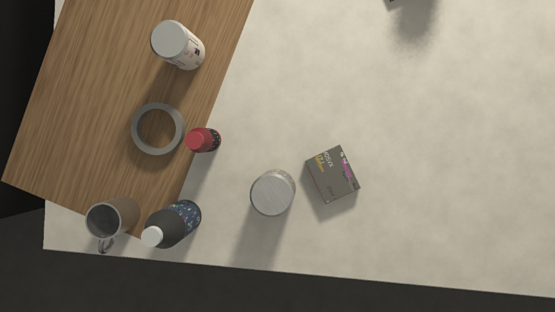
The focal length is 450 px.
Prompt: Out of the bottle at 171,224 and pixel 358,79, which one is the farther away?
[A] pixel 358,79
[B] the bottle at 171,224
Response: [A]

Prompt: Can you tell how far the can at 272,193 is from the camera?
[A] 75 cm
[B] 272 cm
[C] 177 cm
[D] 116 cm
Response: [A]

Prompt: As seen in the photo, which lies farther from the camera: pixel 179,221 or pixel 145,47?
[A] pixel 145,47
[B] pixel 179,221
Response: [A]

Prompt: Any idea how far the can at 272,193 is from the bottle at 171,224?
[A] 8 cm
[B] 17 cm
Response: [B]

